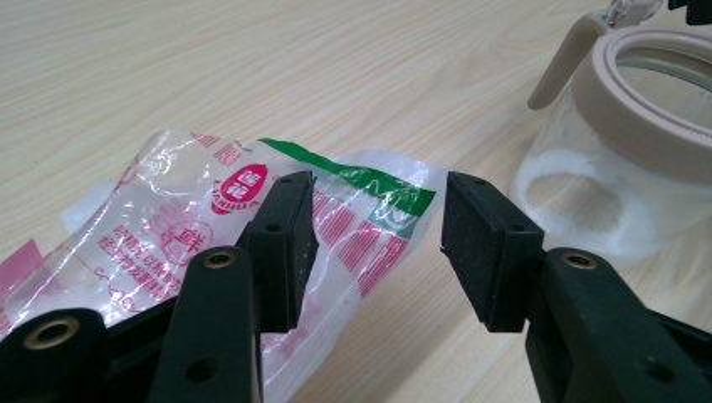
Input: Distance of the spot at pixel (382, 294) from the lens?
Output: 181 millimeters.
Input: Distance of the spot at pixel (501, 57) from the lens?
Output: 305 millimeters.
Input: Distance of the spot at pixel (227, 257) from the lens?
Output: 72 millimeters.
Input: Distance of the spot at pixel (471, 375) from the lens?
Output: 162 millimeters.
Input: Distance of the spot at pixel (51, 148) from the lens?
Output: 228 millimeters.
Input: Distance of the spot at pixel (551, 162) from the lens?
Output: 177 millimeters.
